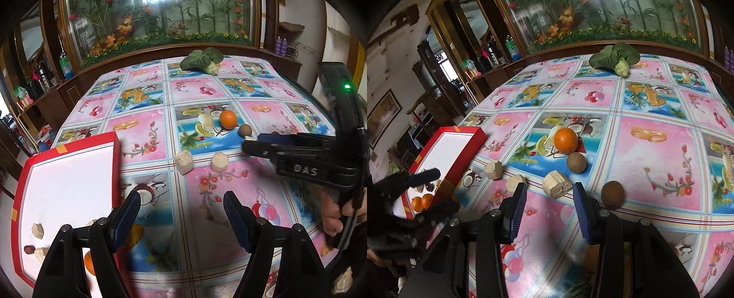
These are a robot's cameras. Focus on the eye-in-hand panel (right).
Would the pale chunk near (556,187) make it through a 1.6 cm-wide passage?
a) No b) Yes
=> a) No
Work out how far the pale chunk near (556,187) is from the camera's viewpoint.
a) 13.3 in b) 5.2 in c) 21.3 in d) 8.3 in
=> b) 5.2 in
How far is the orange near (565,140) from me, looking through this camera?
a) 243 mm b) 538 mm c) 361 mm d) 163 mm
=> d) 163 mm
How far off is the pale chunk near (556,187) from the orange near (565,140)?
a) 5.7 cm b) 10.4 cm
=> a) 5.7 cm
